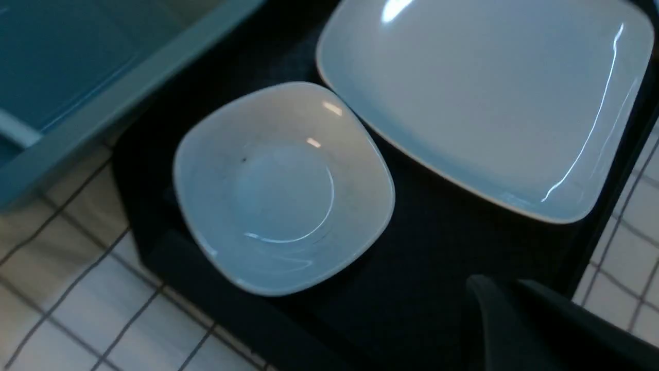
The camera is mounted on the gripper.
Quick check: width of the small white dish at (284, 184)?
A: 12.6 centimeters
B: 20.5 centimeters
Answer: A: 12.6 centimeters
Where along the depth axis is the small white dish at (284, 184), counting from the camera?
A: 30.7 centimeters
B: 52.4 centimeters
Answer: A: 30.7 centimeters
